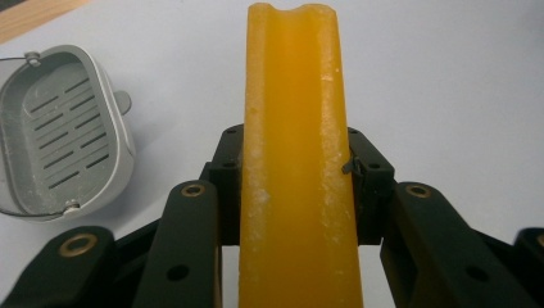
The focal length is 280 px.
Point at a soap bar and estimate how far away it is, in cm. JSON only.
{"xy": [299, 258], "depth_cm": 7.3}
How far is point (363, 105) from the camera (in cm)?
26.2
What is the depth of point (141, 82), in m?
0.256
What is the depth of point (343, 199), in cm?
7.9
